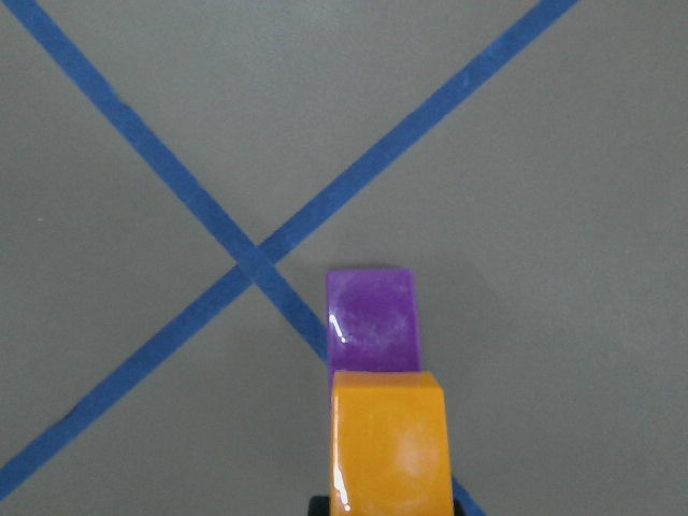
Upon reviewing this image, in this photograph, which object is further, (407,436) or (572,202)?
(572,202)

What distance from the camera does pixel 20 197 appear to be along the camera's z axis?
0.193 m

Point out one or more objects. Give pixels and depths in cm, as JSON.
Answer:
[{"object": "purple brick", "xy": [371, 318], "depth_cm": 17.2}, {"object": "orange trapezoid", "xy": [389, 441], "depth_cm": 13.5}]

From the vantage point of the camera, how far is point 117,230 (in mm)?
193

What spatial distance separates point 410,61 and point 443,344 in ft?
0.365

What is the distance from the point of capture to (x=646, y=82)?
0.194 meters

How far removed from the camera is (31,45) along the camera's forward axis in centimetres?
19.2

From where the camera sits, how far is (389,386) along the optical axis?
14.0 centimetres

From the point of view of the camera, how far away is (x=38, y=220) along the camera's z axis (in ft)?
0.633

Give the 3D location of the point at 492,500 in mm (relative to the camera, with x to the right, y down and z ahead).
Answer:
(58, 96, 195)

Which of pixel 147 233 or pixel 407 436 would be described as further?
pixel 147 233

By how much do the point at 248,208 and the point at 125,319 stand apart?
0.065 m

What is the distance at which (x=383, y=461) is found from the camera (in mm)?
133

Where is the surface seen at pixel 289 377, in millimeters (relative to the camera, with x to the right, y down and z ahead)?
(-22, 47, 194)

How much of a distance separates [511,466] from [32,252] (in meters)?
0.205

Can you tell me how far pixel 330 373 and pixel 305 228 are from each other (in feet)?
0.187

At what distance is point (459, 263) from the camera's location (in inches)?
7.65
